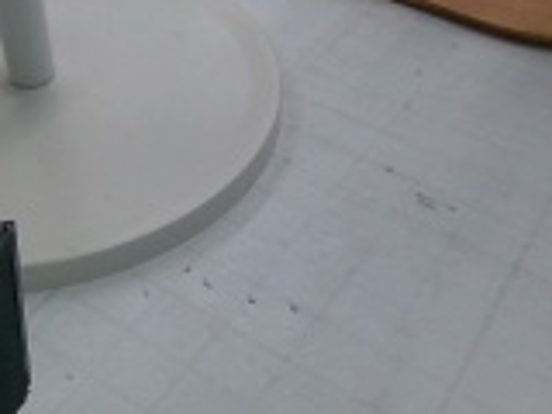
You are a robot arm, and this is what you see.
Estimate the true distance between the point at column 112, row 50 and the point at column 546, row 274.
~20.0 cm

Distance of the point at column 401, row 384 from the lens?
~23.1 cm

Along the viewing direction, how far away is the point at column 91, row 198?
~26.4 cm

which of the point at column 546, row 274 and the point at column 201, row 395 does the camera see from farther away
The point at column 546, row 274

